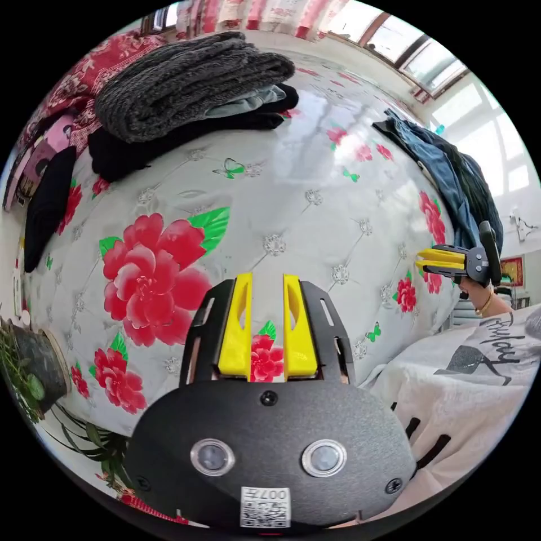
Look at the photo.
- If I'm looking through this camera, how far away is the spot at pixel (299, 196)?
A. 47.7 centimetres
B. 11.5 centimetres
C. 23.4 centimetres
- C. 23.4 centimetres
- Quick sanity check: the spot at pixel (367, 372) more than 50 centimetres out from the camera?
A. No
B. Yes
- A. No
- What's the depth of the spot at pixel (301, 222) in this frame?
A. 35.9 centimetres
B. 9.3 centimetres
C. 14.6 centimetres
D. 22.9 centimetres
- D. 22.9 centimetres
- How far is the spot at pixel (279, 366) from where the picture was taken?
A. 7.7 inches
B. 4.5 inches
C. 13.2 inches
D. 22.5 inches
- A. 7.7 inches
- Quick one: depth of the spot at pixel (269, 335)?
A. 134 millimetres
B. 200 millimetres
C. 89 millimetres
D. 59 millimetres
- B. 200 millimetres
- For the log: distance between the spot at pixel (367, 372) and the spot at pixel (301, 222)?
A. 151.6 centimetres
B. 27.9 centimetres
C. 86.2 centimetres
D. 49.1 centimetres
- B. 27.9 centimetres
